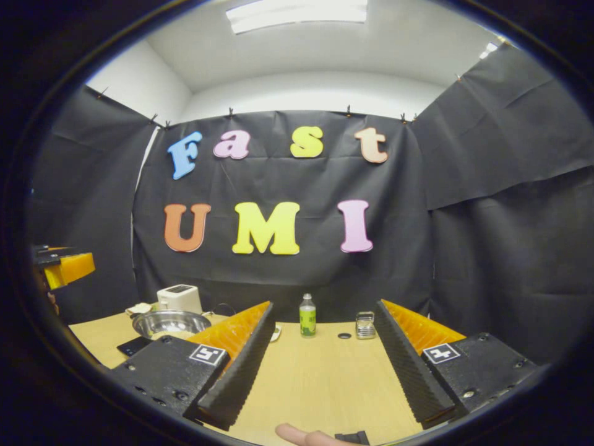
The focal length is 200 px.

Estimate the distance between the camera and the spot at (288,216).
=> The depth is 105.0 centimeters.
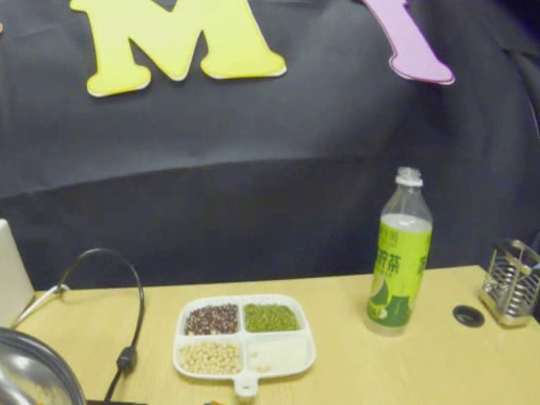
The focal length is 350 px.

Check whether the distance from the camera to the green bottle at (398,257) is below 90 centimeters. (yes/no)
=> Yes
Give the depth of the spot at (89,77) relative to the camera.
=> It's roughly 52.6 centimeters from the lens.
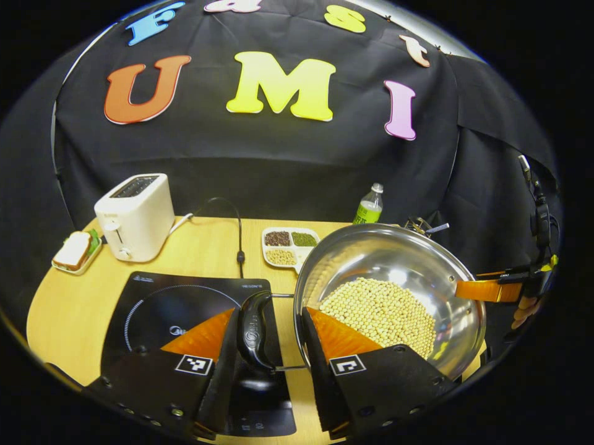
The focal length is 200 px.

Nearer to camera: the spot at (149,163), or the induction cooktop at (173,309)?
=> The induction cooktop at (173,309) is the nearer one.
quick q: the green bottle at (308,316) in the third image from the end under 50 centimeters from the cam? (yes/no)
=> No
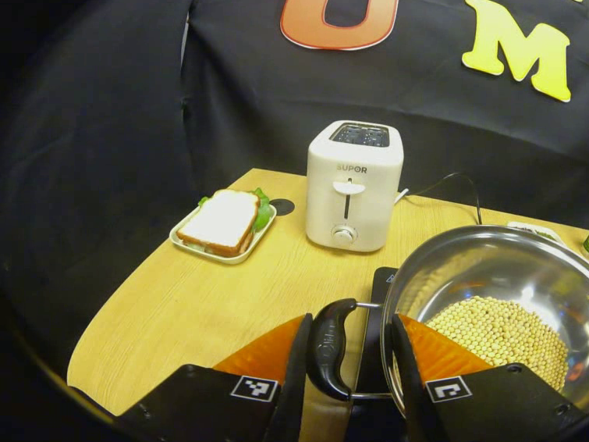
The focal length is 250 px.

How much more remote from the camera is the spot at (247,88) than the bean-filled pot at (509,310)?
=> Roughly 36.5 centimeters farther from the camera.
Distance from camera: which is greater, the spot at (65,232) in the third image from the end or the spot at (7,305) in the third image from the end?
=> I'd go with the spot at (65,232) in the third image from the end.
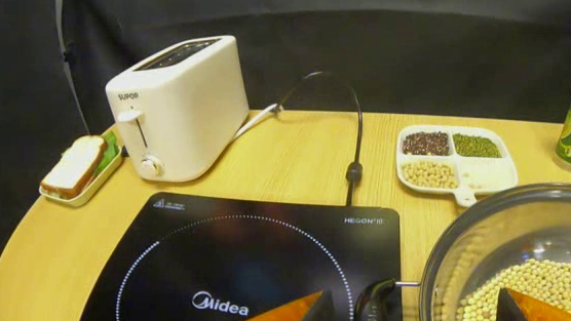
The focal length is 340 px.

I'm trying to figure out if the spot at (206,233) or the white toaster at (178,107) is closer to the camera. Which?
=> The spot at (206,233), it seems.
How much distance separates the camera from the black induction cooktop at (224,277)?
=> Close to 24.4 centimeters.
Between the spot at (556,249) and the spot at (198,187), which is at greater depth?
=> The spot at (198,187) lies farther out.
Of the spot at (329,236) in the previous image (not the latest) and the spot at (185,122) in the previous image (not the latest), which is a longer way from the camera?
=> I'd go with the spot at (185,122) in the previous image (not the latest).
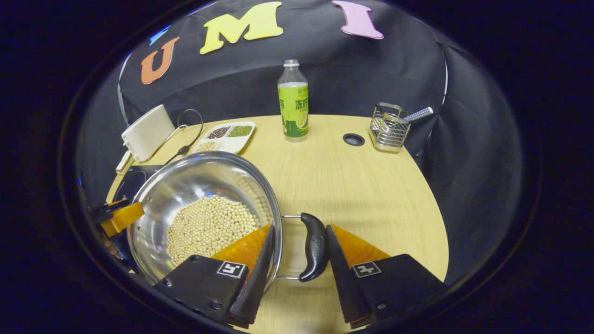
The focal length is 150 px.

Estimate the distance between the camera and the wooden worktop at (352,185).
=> Roughly 25.0 centimeters.
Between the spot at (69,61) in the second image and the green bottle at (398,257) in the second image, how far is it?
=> Just about 62.9 centimeters.
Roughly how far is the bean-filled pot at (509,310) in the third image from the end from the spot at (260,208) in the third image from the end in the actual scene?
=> About 36.1 centimeters apart.
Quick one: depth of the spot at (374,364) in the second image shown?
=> About 33.1 centimeters from the camera.
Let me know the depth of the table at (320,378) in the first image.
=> About 37.5 centimeters from the camera.
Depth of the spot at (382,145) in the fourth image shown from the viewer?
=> Roughly 29.6 centimeters.
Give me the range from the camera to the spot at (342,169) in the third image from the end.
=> Around 27.1 centimeters.
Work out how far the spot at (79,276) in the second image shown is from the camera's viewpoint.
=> 56.3 centimeters from the camera.
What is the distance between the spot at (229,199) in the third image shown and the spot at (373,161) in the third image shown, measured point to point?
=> I'd say 54.2 centimeters.
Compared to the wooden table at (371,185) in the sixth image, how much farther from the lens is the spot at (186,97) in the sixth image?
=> The spot at (186,97) in the sixth image is farther by 20.8 centimeters.
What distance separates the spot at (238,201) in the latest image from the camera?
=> 21.7 centimeters or so.
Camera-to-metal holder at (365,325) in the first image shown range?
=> The metal holder at (365,325) in the first image shown sits about 61.4 centimeters away.
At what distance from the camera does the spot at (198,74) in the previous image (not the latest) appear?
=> The depth is 41.0 centimeters.
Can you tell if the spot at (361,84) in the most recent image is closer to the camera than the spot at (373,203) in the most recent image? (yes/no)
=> No
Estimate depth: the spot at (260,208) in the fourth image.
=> Roughly 38.3 centimeters.
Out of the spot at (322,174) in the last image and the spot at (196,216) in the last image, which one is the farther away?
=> The farther one is the spot at (322,174) in the last image.
